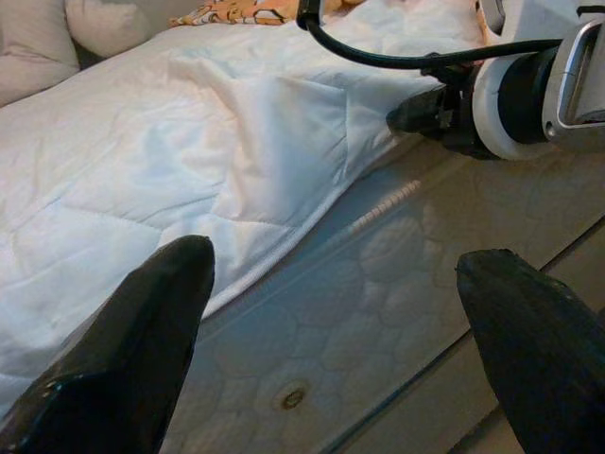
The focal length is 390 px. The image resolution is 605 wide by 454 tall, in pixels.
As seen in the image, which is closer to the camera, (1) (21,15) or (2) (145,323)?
(2) (145,323)

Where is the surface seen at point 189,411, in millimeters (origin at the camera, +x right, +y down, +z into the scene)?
(-87, 138, 285)

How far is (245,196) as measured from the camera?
259 millimetres

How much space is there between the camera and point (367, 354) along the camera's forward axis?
1.190 ft

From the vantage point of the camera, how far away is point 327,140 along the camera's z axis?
0.894 feet

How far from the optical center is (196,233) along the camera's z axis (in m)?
0.255

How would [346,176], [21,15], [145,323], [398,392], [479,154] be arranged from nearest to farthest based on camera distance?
1. [145,323]
2. [479,154]
3. [346,176]
4. [398,392]
5. [21,15]

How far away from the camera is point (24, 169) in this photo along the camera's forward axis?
37.4 cm

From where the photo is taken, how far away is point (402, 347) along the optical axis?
1.270 ft

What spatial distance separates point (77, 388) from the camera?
54 millimetres

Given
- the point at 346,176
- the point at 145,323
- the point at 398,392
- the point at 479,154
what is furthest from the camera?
the point at 398,392

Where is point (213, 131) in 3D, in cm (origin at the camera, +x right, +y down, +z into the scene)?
(-7.3, -7.4, 30.1)

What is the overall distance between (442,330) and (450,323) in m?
0.012

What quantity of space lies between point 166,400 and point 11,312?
21.5 centimetres

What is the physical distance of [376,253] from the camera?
31.8 cm

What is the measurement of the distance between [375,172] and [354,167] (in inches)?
1.14

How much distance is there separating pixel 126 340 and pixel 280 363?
0.268m

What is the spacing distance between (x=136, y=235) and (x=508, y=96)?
234mm

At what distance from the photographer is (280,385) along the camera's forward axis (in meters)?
0.321

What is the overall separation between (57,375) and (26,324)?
0.220 metres

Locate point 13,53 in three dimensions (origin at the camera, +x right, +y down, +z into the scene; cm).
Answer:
(-76.5, -45.2, 100.2)

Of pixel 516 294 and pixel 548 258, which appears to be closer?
pixel 516 294
